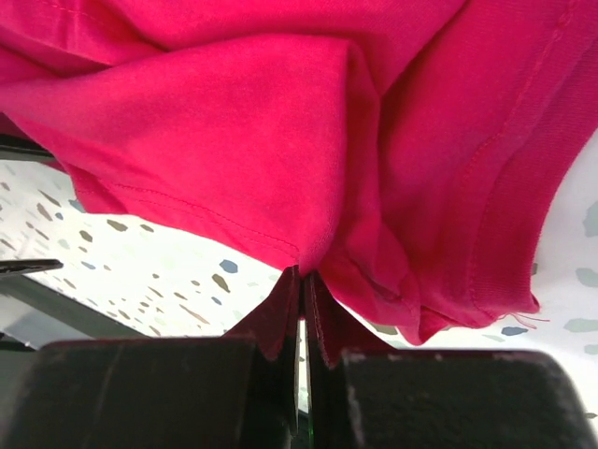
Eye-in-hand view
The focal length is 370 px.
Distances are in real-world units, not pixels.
What's the as-the-crow-flies distance from the point at (372,408) to the point at (439,100)? Reply in plain English. -> About 0.090 m apart.
Find the distance between the point at (400,255) and the camera. Reply in plain English. -> 0.140 m or so.
Next, the distance between the point at (400,255) and the point at (337,191). Reply in plain English. -> Straight line: 0.041 m.
